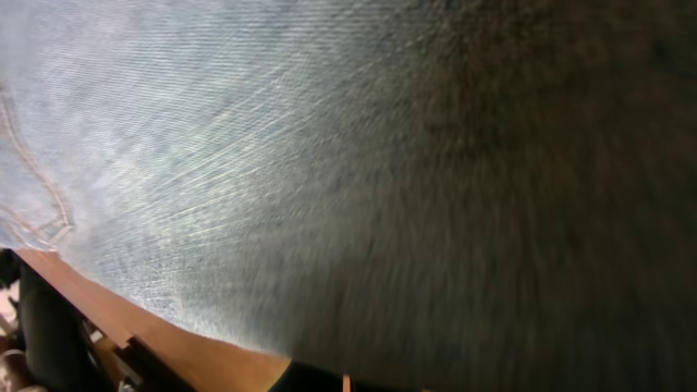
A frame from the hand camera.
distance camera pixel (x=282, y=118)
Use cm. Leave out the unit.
11.9
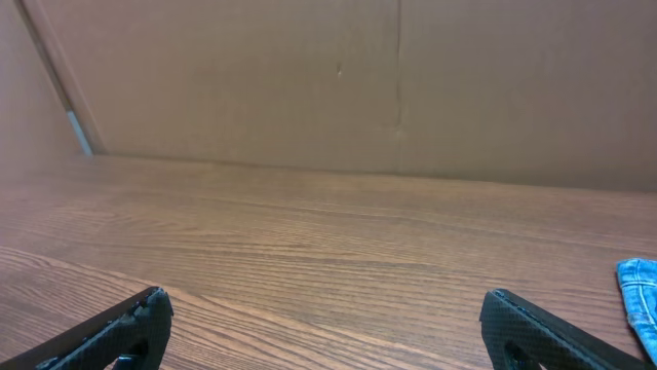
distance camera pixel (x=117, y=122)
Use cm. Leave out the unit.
85.1
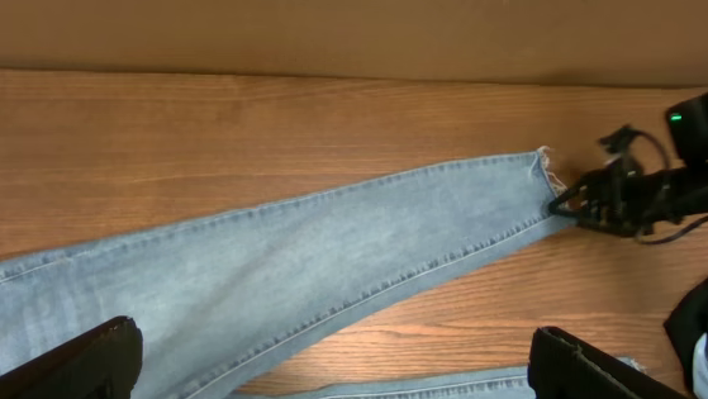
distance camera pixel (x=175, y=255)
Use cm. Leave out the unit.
51.2
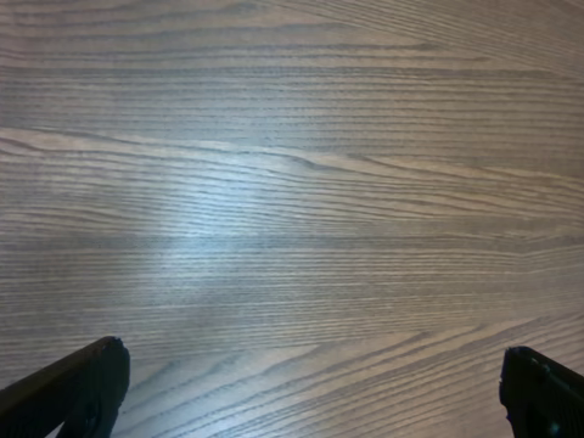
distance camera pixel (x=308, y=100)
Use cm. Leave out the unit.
33.9
